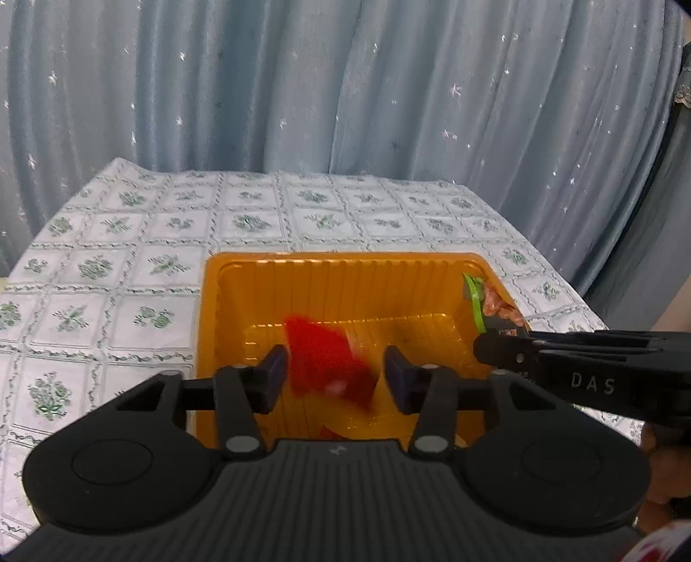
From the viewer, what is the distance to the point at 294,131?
1.811 ft

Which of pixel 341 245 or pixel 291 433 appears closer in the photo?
pixel 291 433

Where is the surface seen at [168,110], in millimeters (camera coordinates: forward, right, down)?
(488, -314, -304)

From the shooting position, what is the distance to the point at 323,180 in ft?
1.896

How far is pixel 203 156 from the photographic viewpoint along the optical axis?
58.2cm

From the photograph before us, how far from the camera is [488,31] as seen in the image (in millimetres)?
475

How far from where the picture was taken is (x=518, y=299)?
39.2cm

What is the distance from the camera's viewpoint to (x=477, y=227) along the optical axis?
0.531 metres

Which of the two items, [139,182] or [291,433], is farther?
[139,182]

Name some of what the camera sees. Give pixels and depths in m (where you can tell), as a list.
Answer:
- blurred red snack packet (324, 363)
- flowered tablecloth (108, 268): 0.307 m
- orange tray (207, 329): 0.202 m

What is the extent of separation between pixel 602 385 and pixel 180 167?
67.7 centimetres

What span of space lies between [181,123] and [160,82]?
9.6 cm

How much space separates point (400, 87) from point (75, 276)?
2.160 ft

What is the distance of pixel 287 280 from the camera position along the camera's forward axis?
27.3 cm

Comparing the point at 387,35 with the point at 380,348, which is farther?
the point at 387,35

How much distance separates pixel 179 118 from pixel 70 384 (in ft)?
1.636

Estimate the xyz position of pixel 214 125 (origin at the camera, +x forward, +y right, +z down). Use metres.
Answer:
(0.557, -0.240, -0.292)

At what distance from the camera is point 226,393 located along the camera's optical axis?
8.1 centimetres
